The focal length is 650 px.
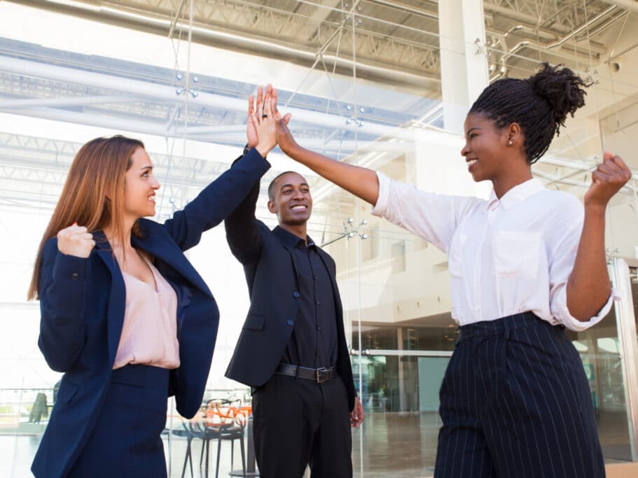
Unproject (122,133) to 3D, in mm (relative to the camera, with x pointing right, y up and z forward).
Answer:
(-1297, 697, 4297)

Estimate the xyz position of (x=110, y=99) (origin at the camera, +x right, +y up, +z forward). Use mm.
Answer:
(-1396, 937, 4361)

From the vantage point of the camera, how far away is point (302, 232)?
8.88 ft

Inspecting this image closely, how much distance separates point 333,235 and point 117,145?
3267 mm

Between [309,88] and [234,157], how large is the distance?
100 centimetres

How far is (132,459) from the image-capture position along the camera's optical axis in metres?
1.34

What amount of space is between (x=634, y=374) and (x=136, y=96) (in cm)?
495

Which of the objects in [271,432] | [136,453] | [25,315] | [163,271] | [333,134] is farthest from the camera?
[333,134]

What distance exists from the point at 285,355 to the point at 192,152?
8.03 feet

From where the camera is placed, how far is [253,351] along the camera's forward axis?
2.30 meters

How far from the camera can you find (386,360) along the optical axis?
4832 mm

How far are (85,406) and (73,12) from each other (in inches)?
152

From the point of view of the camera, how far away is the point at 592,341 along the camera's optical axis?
6.47 meters

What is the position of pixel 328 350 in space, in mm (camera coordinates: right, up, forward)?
(37, -418, 2424)

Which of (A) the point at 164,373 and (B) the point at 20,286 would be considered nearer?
(A) the point at 164,373

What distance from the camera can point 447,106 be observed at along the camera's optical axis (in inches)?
227

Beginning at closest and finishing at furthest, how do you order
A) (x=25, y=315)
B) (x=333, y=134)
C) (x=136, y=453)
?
(x=136, y=453), (x=25, y=315), (x=333, y=134)

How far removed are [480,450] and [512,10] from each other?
20.2 ft

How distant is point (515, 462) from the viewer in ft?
4.03

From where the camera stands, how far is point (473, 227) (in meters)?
1.46

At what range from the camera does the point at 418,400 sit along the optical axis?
495cm

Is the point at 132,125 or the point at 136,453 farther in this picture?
the point at 132,125

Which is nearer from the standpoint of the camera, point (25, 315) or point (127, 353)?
point (127, 353)
